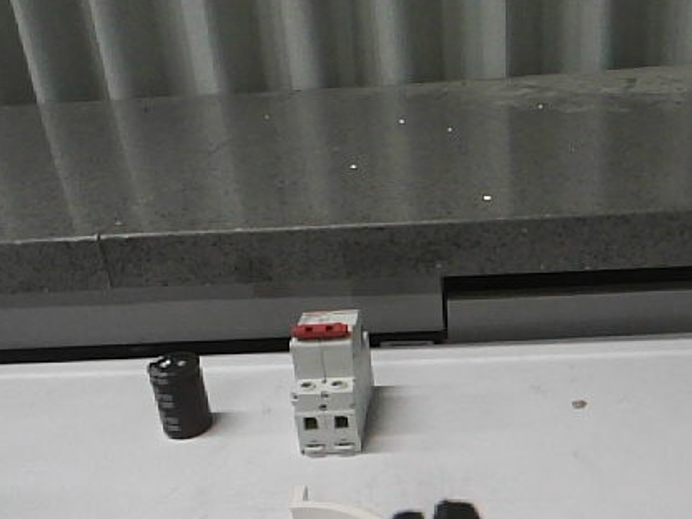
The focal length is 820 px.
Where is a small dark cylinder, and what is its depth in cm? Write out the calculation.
Location: (177, 381)
Edge pixels: (171, 353), (189, 437)
Apparent span = sqrt((189 - 171)**2 + (437 - 353)**2) = 86 px
Actual span ~ 5.2 cm
Distance from the camera = focal length * actual span / apparent span = 820 * 5.2 / 86 = 49.6 cm
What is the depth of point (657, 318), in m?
0.58
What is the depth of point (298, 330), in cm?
46.7
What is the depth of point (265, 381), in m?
0.56
